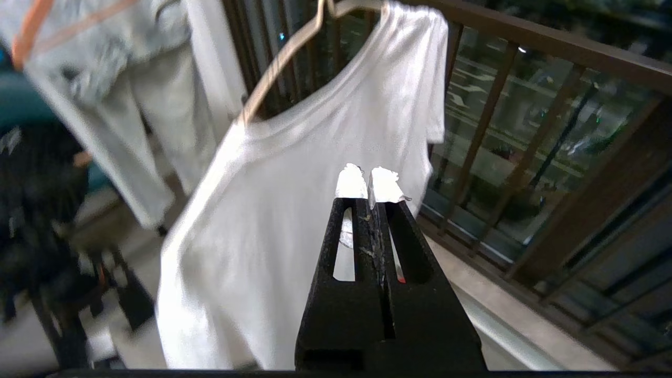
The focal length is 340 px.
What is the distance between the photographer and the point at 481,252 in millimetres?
1167

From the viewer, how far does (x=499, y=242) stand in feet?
3.68

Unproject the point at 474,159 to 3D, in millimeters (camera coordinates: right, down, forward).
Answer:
(397, -97, 979)

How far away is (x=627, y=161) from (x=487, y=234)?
1.663ft

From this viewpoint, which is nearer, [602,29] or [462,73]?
[602,29]

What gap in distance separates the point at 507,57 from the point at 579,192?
13.97 inches

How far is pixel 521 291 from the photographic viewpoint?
1091 mm

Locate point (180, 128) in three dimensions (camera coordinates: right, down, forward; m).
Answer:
(-0.541, -0.226, 1.189)

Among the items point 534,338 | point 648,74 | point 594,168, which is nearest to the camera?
point 648,74

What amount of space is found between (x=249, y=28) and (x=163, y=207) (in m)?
0.83

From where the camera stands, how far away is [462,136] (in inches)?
38.03

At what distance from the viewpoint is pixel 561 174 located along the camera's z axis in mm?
806

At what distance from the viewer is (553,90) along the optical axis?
0.70 m

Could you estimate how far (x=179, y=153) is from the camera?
1.26m

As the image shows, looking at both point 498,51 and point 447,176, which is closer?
point 498,51

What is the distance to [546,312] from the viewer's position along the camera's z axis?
1.04 metres

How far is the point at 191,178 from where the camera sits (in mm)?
1339

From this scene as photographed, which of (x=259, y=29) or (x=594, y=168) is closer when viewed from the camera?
(x=594, y=168)

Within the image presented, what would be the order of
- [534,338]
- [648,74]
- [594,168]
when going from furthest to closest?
[534,338], [594,168], [648,74]

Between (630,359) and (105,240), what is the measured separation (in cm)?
224.6

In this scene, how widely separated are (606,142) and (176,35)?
1.12 meters

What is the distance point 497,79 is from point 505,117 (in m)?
0.10

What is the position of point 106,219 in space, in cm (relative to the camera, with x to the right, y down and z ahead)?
(-129.7, 14.9, 193.0)
